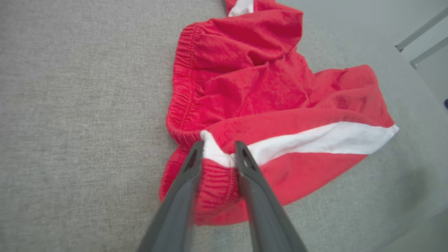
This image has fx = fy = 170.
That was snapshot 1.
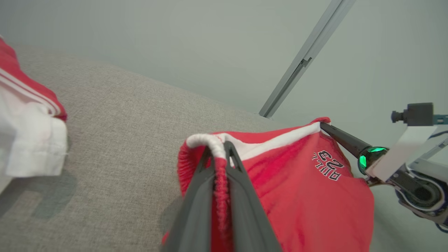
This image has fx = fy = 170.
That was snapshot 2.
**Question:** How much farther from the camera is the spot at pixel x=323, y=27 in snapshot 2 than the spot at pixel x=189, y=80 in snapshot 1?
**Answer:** 36.5 centimetres

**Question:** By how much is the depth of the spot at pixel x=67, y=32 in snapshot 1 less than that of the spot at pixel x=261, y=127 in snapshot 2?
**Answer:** 16.9 centimetres

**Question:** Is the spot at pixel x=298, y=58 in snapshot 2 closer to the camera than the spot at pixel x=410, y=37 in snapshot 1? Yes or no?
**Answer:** yes

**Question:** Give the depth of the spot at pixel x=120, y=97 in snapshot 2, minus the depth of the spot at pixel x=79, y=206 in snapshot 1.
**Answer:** 11.7 centimetres

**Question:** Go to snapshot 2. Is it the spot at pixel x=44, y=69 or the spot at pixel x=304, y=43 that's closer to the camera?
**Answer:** the spot at pixel x=44, y=69

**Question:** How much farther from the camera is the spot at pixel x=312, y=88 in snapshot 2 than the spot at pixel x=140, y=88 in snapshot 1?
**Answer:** 49.8 centimetres

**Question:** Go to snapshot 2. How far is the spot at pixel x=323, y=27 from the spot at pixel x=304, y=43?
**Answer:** 7.0 centimetres

